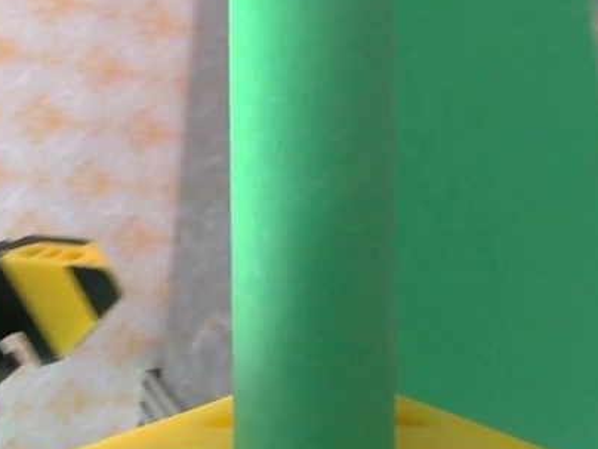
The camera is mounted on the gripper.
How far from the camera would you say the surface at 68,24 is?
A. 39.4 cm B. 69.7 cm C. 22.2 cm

B.

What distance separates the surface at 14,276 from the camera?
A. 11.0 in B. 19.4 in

A.

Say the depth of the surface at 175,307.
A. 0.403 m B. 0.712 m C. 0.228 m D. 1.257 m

B.

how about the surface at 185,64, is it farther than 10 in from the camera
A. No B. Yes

B.

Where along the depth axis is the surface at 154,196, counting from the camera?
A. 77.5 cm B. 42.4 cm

A.

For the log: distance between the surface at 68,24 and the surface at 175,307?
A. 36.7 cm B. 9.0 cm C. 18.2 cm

A.

